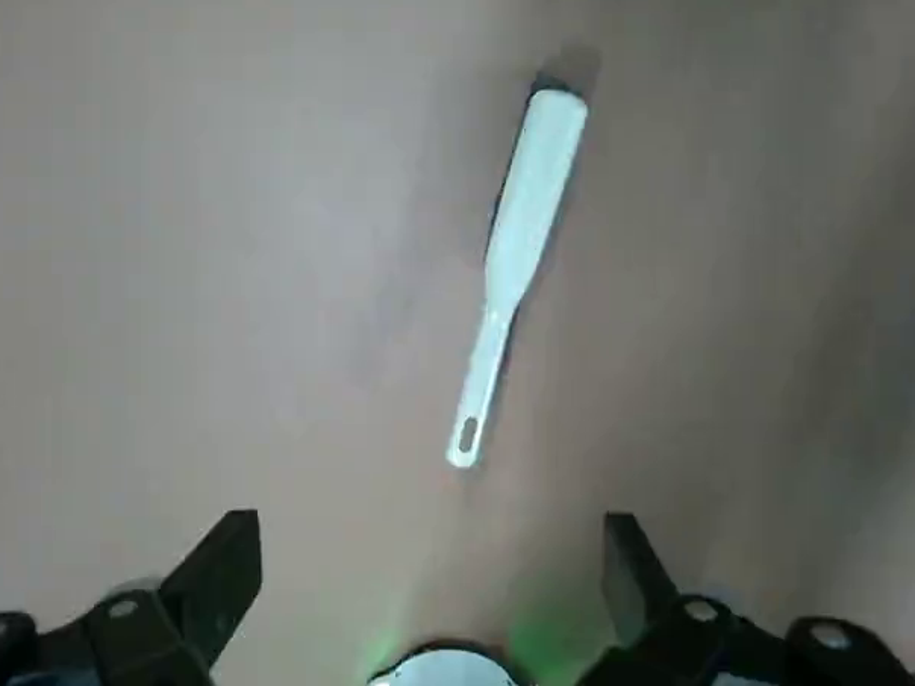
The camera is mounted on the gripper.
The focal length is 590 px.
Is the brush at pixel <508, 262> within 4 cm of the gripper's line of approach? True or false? False
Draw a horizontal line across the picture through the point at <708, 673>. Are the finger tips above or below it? The finger tips appear above the point at <708, 673> in the picture.
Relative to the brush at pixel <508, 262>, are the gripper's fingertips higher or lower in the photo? In the photo, the gripper's fingertips appear lower than the brush at pixel <508, 262>.
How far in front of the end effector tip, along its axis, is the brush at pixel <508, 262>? 28.1 cm ahead.
